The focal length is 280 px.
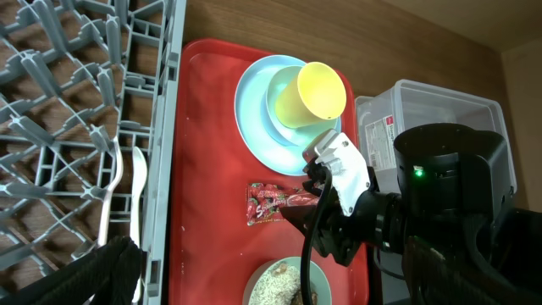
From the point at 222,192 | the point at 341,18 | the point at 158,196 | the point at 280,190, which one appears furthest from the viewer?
the point at 341,18

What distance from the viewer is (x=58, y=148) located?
277 millimetres

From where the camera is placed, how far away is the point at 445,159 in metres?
0.186

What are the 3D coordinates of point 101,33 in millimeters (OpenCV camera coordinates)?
(-191, -135, 306)

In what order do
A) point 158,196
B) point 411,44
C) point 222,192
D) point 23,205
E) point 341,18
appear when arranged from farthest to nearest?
1. point 411,44
2. point 341,18
3. point 222,192
4. point 23,205
5. point 158,196

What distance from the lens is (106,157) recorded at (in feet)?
0.984

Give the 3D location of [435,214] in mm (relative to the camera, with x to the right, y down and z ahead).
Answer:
(126, 47, 209)

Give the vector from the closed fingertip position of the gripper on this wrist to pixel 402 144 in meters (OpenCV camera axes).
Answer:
(0.103, -0.041, 0.118)

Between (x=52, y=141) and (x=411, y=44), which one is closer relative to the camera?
(x=52, y=141)

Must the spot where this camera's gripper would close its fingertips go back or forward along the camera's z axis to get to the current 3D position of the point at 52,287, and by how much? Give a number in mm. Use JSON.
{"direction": "back", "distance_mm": 34}

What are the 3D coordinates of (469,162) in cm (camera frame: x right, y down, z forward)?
(13.0, 0.6, 17.8)

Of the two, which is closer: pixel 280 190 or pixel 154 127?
pixel 154 127

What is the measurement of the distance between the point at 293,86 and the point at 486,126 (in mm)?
477

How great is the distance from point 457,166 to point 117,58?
34.4 cm

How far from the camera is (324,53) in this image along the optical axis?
485 mm

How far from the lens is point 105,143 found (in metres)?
0.264

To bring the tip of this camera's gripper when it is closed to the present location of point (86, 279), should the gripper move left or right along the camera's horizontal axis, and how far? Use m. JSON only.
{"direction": "left", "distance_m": 0.047}

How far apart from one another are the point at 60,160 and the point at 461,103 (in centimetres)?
63.5

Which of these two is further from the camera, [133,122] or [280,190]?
[280,190]

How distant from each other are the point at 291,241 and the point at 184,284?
0.153 meters

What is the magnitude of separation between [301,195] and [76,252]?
0.924 feet

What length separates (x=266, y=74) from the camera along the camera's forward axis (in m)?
0.411

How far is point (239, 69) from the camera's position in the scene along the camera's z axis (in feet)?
1.319

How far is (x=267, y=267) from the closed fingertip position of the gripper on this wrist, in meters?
0.286

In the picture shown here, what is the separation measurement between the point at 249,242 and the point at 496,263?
0.851 ft

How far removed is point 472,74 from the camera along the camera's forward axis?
0.708m

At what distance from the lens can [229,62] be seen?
0.396m
